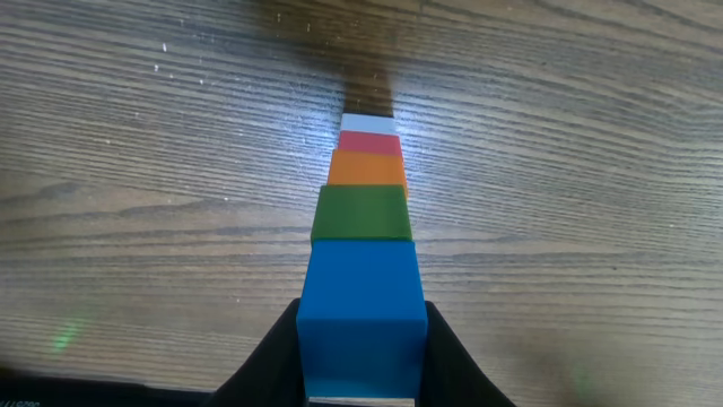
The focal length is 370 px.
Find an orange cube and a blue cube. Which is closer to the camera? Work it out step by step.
Orange cube: at (359, 169), depth ~ 12.1 cm
Blue cube: at (363, 311), depth ~ 7.4 cm
Comparison: 7.4 < 12.1
Closer: blue cube
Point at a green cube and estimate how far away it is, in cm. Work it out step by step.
Pixel: (363, 213)
Edges: (316, 214), (407, 212)
Apparent span = sqrt((407 - 316)**2 + (214 - 212)**2) = 91 px
Physical span ~ 2.5 cm
Distance from the camera = focal length * physical span / apparent span = 370 * 2.5 / 91 = 10.2 cm
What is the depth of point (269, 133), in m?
0.19
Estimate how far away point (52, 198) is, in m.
0.21
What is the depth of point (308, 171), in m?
0.20
